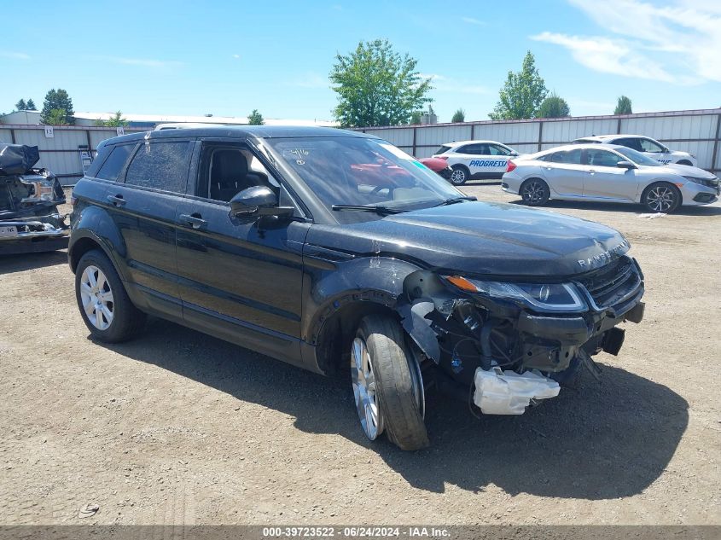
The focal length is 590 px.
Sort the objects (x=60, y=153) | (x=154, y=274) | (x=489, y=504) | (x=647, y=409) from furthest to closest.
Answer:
(x=60, y=153), (x=154, y=274), (x=647, y=409), (x=489, y=504)

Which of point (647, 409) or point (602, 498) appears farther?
point (647, 409)

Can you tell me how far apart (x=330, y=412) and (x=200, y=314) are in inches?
48.1

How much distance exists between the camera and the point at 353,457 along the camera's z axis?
10.9 ft

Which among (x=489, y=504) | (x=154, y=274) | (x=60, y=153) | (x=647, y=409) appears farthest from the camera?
(x=60, y=153)

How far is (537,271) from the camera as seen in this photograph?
301 cm

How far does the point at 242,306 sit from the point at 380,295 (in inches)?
47.7

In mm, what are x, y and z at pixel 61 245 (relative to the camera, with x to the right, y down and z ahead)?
(-4501, -372, 8828)

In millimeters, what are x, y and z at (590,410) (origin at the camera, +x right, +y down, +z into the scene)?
(1497, 915, 3816)

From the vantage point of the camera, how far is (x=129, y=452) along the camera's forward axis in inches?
135

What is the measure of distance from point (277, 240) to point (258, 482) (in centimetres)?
143

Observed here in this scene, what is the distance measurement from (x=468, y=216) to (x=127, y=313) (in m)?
3.02

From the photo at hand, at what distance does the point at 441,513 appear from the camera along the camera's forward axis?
111 inches

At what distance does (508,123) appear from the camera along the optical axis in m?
26.2

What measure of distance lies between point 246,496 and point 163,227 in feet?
7.40

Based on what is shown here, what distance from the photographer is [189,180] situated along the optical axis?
14.6 ft

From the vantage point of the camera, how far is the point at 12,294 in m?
6.98

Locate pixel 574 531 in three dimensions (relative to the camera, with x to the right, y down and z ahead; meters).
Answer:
(0.98, 1.19, 2.68)

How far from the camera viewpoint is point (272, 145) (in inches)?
161

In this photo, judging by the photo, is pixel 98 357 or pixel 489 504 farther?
pixel 98 357

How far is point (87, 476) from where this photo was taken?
320 cm

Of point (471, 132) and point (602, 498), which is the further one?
point (471, 132)

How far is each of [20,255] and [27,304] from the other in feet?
11.4
